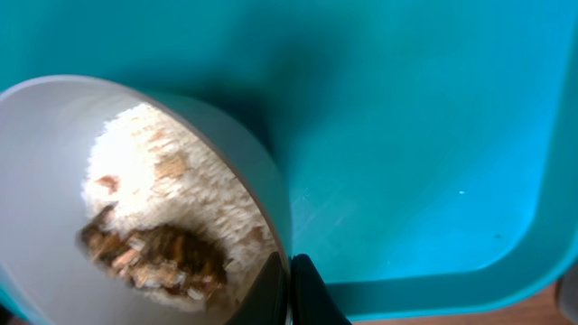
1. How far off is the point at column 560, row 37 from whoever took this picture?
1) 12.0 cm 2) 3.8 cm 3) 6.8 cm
1
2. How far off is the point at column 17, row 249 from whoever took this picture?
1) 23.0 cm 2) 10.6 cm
2
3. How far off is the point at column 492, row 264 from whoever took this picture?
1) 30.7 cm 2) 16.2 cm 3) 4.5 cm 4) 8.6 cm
2
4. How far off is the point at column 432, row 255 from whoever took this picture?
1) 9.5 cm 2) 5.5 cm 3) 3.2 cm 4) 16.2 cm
4
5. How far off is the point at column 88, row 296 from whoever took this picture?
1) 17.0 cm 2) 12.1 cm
2
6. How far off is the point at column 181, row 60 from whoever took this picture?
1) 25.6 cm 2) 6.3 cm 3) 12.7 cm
3
